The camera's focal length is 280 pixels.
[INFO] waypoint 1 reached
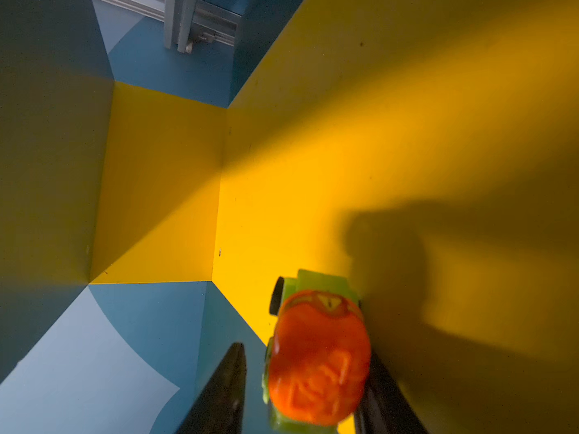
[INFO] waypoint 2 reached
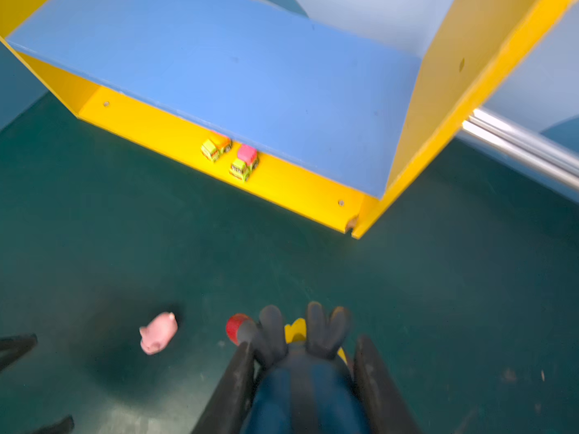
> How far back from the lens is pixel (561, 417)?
35.4 cm.
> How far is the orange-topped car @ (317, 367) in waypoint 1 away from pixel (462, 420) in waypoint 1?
3.6 cm or so.
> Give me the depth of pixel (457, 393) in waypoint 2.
Somewhere near 35.9 cm.
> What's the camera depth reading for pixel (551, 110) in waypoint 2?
Around 36.4 cm.
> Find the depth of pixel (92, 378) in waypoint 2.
About 35.6 cm from the camera.
